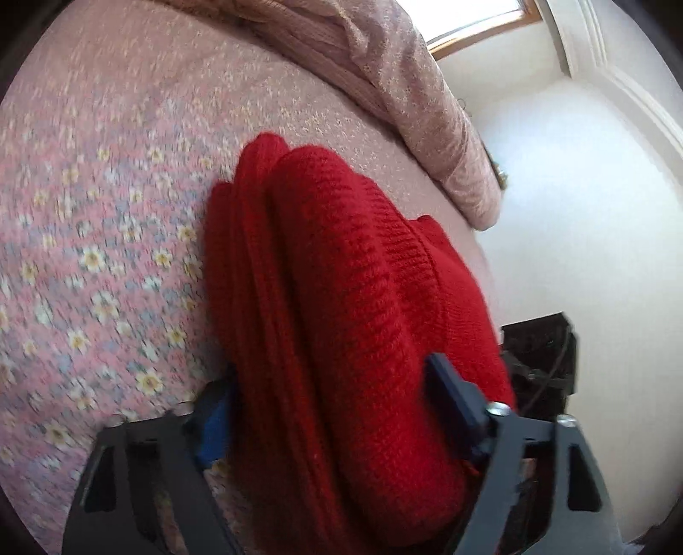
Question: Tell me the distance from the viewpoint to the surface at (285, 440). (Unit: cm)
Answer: Roughly 7.8 cm.

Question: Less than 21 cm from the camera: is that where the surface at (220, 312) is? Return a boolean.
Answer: true

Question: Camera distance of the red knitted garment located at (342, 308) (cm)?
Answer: 7.5 cm or so.

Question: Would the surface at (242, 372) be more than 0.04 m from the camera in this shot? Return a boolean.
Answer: true

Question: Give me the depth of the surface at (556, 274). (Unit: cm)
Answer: 140.0 cm from the camera.

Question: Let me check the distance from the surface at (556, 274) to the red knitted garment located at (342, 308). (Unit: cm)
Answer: Roughly 203.6 cm.

